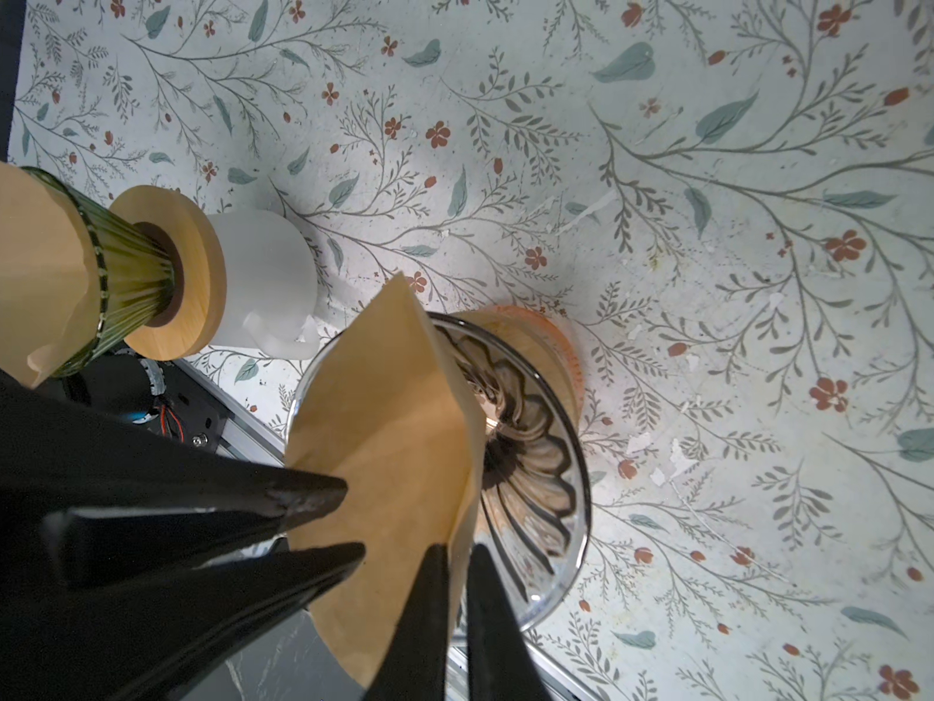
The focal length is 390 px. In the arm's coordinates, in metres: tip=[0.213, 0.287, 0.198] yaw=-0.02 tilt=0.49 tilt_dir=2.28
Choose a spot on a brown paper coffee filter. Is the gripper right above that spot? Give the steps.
Brown paper coffee filter: at (20, 249)
Going straight down, the gripper lands at: (459, 558)
Error right in the image ≈ -0.214 m
Error up in the image ≈ 0.081 m
Image right, in the arm's axes = (cos(yaw), sin(yaw)) = (cos(-0.02), sin(-0.02)) = (1.000, -0.020)
Image up, in the arm's axes = (-sin(yaw), cos(yaw)) = (0.020, 1.000)
Move = error right × image right + error up × image up = -0.214 × (1.000, -0.020) + 0.081 × (0.020, 1.000) = (-0.212, 0.085) m
Target = tip + move = (0.213, 0.287) + (-0.212, 0.085) = (0.001, 0.372) m
Length of the move = √((-0.212)² + 0.085²) = 0.228 m
Lined up (within 0.02 m)? 0.228 ≥ 0.02, so no
